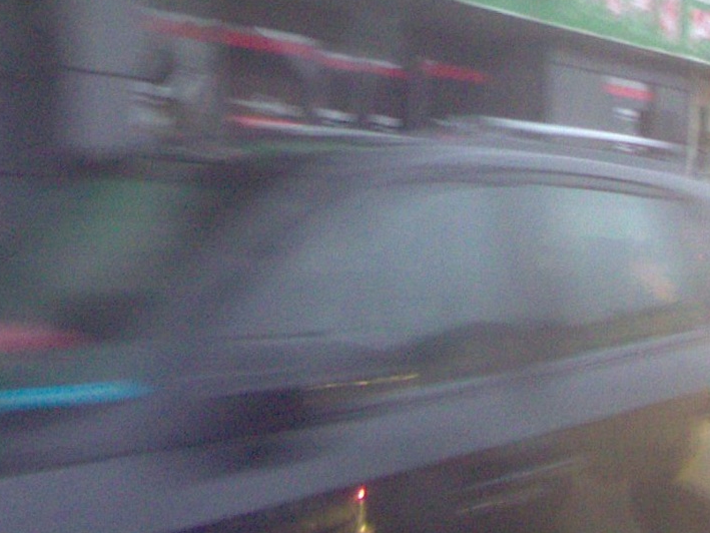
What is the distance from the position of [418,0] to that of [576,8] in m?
1.67

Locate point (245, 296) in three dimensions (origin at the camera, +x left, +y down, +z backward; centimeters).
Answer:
(37, 9, -324)

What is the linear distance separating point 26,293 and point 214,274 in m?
0.69

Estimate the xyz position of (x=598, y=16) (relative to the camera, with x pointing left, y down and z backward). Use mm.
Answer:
(-2148, -2166, -9189)

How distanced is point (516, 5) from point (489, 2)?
1.27 ft

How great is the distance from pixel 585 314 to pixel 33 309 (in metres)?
1.80

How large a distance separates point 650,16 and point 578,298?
728 centimetres

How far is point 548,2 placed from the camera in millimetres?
8545

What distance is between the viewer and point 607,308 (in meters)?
3.40

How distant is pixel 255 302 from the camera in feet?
10.5

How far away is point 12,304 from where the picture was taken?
112 inches

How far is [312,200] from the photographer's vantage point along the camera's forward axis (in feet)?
6.40

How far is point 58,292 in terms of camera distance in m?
2.90

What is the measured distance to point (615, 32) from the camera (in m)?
9.47

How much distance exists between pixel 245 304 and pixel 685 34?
853 cm

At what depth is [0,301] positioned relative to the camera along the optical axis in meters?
2.91

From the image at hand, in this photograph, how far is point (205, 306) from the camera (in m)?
3.31

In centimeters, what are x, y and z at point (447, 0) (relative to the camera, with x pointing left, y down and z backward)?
(-71, -204, -798)
